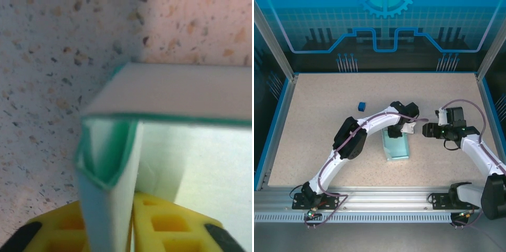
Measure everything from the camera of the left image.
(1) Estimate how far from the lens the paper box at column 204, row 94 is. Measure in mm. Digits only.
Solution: 47
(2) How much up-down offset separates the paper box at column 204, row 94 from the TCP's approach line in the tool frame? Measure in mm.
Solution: up 58
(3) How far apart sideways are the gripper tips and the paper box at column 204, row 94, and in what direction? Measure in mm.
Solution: right 19
